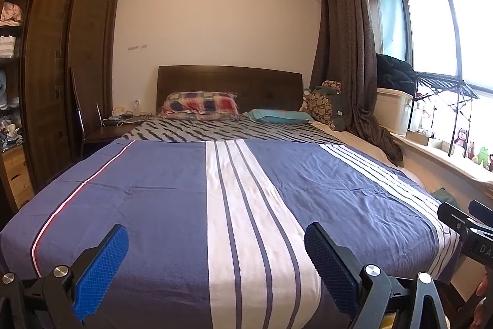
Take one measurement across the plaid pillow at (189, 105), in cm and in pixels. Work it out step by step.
Real span: about 61.7 cm
Endpoints: (163, 104), (236, 107)
Span in the image = sqrt((236 - 163)^2 + (107 - 104)^2) = 73 px
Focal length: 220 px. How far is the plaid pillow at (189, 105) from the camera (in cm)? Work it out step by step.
Distance = focal length * real span / span in the image = 220 * 61.7 / 73 = 185.9 cm
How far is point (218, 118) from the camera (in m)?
1.733
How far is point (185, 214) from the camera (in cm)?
49.0
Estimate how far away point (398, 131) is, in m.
1.129
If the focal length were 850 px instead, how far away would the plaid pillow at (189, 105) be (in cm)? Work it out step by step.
Distance = focal length * real span / span in the image = 850 * 61.7 / 73 = 718.4 cm
